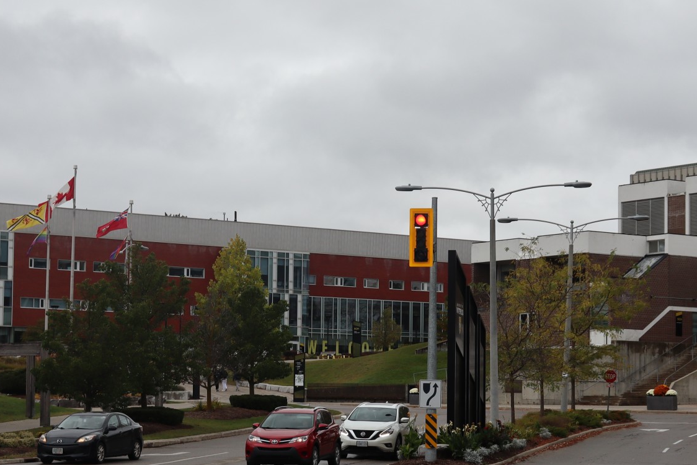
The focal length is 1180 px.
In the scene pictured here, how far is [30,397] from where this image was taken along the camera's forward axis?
50.0 m

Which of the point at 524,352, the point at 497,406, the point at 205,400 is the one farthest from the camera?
the point at 205,400

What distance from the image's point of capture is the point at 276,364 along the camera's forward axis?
2330 inches

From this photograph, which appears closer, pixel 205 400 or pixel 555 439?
pixel 555 439

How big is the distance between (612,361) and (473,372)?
112 ft

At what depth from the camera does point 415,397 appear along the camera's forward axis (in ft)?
179

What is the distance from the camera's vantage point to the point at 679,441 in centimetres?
4056

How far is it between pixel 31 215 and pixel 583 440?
2882 centimetres

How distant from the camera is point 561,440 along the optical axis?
39625 mm

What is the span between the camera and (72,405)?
61.8 m

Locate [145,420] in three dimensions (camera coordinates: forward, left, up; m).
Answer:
(46.30, 7.99, -7.40)

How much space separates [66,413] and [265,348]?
33.9ft

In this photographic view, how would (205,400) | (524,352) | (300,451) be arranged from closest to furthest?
(300,451) → (524,352) → (205,400)

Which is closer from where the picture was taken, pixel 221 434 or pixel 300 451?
pixel 300 451

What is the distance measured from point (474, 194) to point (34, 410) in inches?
1067

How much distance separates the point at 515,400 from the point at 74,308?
35.9m

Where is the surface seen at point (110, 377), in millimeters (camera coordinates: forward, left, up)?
(43078, 8715, -5308)

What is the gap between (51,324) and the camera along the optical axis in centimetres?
4489

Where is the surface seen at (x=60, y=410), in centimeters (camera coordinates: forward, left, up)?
(5670, 1387, -857)

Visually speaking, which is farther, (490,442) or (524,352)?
(524,352)

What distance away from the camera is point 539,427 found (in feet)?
130

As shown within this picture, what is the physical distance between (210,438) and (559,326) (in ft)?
47.0

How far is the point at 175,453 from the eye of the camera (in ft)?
122
